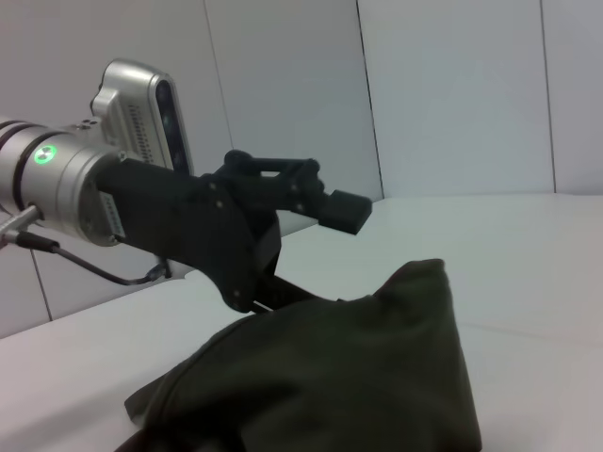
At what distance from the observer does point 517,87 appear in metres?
1.054

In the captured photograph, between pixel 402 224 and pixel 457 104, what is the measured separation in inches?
11.25

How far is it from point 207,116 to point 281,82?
0.188 m

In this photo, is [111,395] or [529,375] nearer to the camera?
[529,375]

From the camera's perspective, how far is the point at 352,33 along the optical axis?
125.0 centimetres

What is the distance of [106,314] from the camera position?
83.0 centimetres

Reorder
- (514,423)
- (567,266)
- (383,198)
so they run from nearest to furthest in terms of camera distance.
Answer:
1. (514,423)
2. (567,266)
3. (383,198)

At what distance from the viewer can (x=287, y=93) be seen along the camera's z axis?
114.2 centimetres

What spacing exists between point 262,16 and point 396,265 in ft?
1.874

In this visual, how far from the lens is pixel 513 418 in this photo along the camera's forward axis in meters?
0.402

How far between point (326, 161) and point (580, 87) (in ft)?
1.639

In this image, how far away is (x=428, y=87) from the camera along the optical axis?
1.182m

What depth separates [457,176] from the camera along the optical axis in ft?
3.928

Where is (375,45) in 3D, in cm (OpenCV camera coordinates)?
(14.9, -39.7, 124.4)

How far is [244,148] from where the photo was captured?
1.078 m

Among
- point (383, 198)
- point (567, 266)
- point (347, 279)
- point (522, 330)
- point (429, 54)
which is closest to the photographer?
point (522, 330)

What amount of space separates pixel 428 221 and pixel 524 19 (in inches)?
15.38

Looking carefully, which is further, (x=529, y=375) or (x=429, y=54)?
(x=429, y=54)

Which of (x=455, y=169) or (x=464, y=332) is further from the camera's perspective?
(x=455, y=169)

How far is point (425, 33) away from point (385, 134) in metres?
0.235

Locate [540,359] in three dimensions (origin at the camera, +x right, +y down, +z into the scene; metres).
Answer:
(0.193, 0.108, 0.476)

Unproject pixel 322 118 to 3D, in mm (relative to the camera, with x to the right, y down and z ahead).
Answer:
(34, -234, 1210)

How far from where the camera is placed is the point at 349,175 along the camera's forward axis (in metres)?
1.275
